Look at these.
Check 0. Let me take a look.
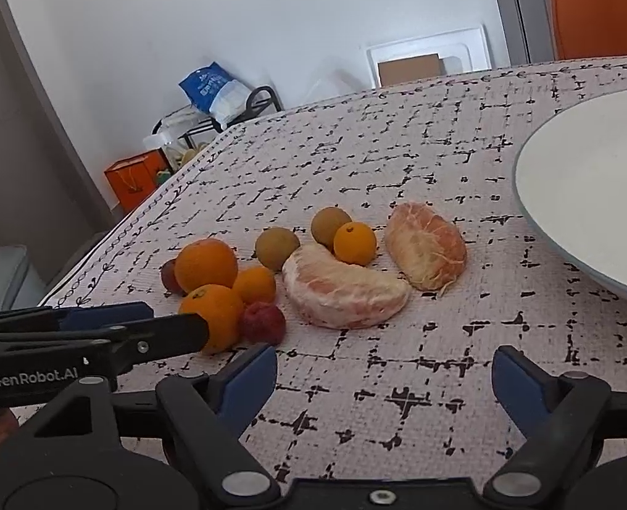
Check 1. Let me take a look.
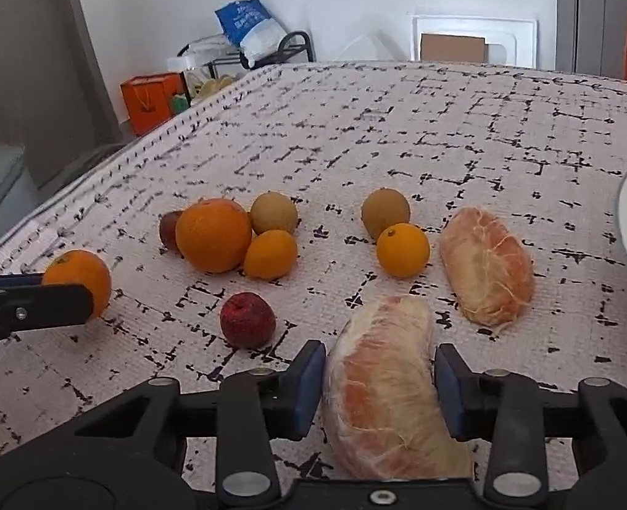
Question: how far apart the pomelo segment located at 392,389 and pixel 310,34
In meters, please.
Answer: 1.96m.

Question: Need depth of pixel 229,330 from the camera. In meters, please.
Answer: 0.19m.

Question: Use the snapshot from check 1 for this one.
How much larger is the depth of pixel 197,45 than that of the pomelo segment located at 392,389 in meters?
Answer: 1.74m.

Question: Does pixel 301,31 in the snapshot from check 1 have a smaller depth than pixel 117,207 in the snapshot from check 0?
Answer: Yes.

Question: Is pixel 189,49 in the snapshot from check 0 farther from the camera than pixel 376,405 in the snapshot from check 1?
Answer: Yes.

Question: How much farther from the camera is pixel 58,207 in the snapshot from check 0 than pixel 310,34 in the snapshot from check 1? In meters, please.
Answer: 0.67m.

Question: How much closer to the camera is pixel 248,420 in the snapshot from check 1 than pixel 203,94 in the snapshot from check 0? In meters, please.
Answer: 1.77m.

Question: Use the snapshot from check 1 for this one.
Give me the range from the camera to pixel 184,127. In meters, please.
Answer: 0.43m.

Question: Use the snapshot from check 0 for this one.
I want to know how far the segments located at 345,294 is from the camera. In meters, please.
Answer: 0.22m.

